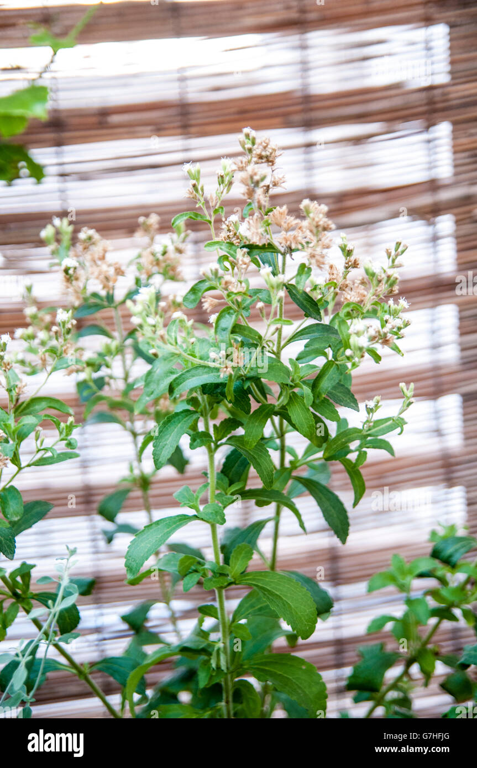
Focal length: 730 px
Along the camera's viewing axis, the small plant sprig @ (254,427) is 45.0 cm out.
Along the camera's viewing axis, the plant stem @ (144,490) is 60.8 cm out.
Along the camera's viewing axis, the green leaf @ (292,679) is 47.0 cm out.
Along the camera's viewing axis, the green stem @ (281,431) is 50.7 cm out.
